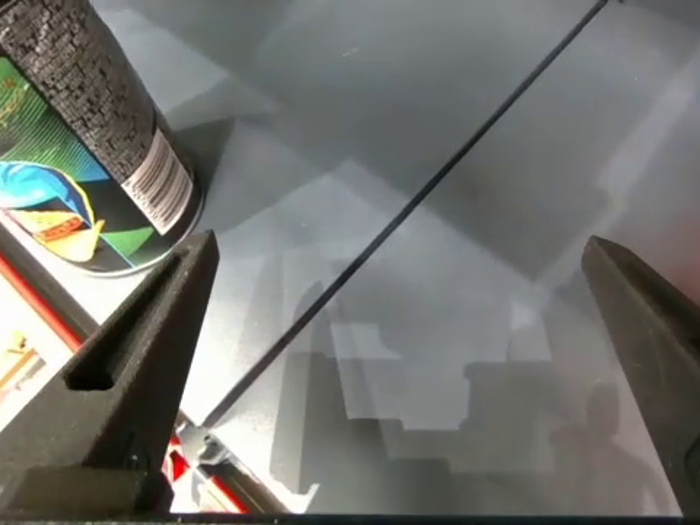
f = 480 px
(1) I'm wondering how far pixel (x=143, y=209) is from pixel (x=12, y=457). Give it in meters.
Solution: roughly 0.129 meters
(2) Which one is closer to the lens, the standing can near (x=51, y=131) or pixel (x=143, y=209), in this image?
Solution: the standing can near (x=51, y=131)
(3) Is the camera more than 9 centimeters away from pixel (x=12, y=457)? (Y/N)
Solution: N
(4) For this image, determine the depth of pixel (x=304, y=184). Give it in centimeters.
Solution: roughly 22.0 centimeters
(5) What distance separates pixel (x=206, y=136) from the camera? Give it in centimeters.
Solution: roughly 23.5 centimeters
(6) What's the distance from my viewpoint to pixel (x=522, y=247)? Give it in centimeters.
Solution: roughly 20.2 centimeters
